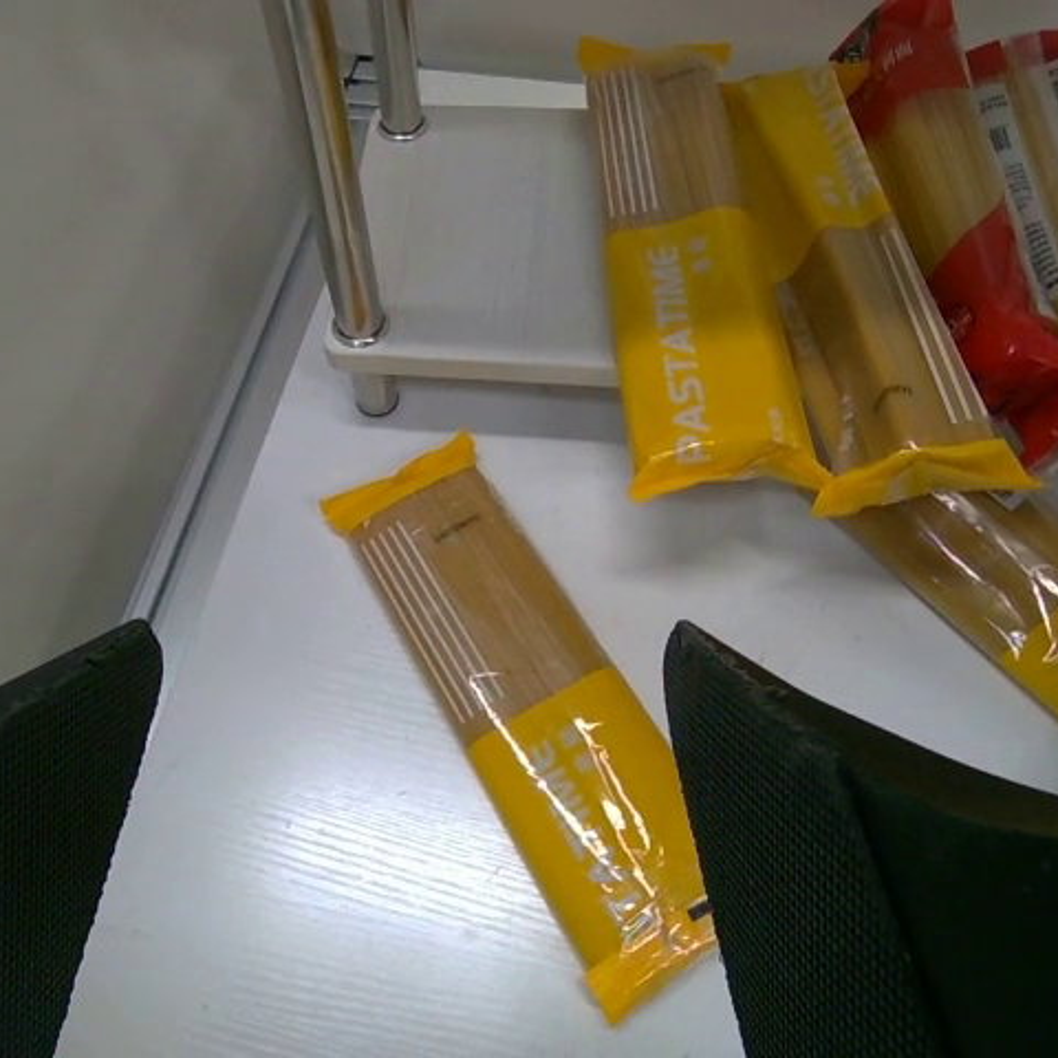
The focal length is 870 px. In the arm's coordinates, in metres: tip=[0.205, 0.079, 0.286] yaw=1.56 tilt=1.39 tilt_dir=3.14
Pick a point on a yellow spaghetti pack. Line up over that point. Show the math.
Yellow spaghetti pack: pixel (576, 765)
Spot straight below the gripper: (460, 868)
Error right in the image ~ 0.053 m
Error up in the image ~ 0.040 m
Image right, in the arm's axes = (cos(yaw), sin(yaw)) = (cos(1.56), sin(1.56)) = (0.011, 1.000)
Image up, in the arm's axes = (-sin(yaw), cos(yaw)) = (-1.000, 0.011)
Move = error right * image right + error up * image up = 0.053 * (0.011, 1.000) + 0.040 * (-1.000, 0.011) = (-0.039, 0.053) m
Target = tip + move = (0.205, 0.079) + (-0.039, 0.053) = (0.166, 0.132) m
Distance to move = sqrt((-0.039)**2 + 0.053**2) = 0.066 m
Lined up before the move (within 0.02 m)? 0.066 >= 0.02, so no
